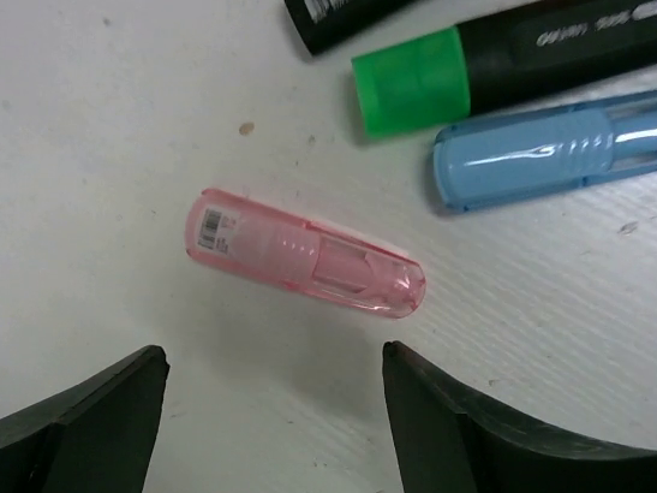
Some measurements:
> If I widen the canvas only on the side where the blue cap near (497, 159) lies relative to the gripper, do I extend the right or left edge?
Right
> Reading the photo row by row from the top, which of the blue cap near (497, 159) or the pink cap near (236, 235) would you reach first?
The blue cap
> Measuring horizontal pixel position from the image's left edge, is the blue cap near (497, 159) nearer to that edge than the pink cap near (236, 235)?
No
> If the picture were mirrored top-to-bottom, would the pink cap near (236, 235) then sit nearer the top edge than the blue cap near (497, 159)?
Yes
